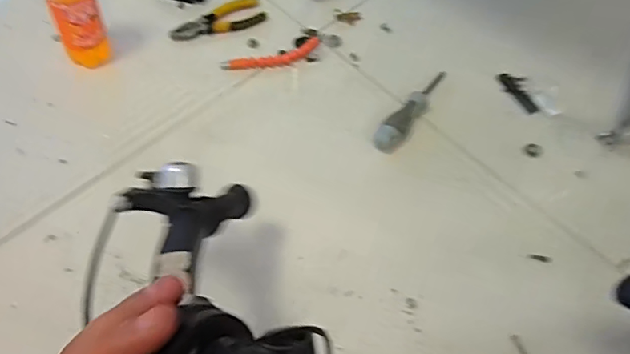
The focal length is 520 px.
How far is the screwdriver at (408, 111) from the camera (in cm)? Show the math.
Edge pixels: (442, 72), (380, 151)
True size across the line of sight ≈ 14.7 cm
Size in the image = √((442 - 380)² + (151 - 72)²) = 100 px
Distance = focal length · true size / size in the image = 520 · 14.7 / 100 = 76.4 cm
